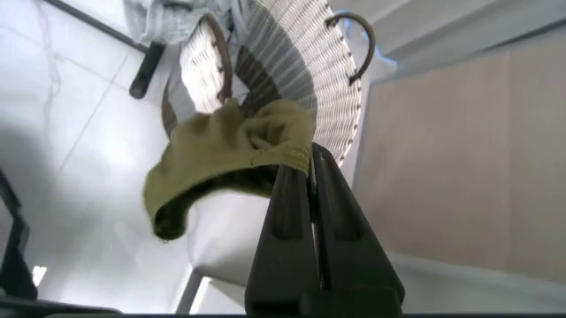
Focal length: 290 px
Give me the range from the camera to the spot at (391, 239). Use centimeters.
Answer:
101.1 cm
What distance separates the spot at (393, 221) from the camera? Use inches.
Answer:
40.7 in
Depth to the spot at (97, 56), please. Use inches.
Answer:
29.9 in
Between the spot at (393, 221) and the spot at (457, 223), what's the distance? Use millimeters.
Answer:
213 mm
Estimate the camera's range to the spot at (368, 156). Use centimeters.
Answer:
122.1 cm
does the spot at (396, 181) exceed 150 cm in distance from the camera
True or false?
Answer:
false
